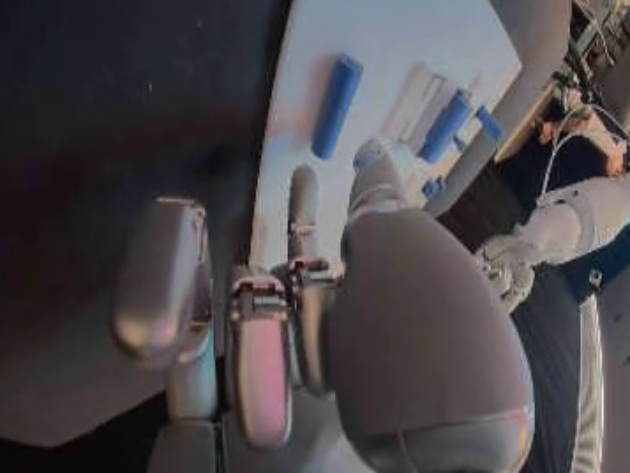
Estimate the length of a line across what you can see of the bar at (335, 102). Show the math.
True size ≈ 5.0 cm
Endpoints: (316, 156), (352, 59)
Size in pixels = √((352 − 316)² + (156 − 59)²) = 103 px
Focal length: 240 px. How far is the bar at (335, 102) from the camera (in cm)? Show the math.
Distance from the camera = focal length × true size ÷ size in pixels = 240 × 5.0 ÷ 103 = 11.7 cm
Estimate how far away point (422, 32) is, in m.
0.130
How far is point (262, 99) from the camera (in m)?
0.106
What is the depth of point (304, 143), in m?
0.140
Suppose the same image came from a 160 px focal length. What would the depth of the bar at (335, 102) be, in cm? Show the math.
Distance from the camera = focal length × true size ÷ size in pixels = 160 × 5.0 ÷ 103 = 7.8 cm
